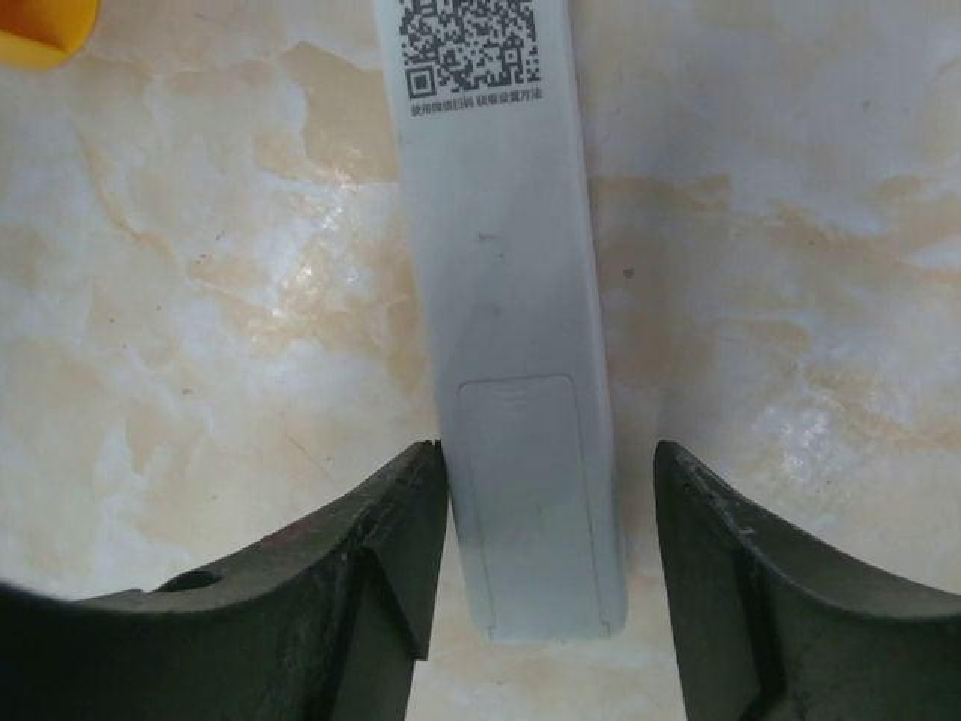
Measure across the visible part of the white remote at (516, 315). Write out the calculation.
True span ≈ 3.4 cm
Edges: (427, 325), (597, 307)
Span in pixels = sqrt((597 - 427)^2 + (325 - 307)^2) = 171 px
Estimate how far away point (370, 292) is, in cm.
15.3
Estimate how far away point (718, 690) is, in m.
0.092
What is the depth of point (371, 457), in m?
0.162
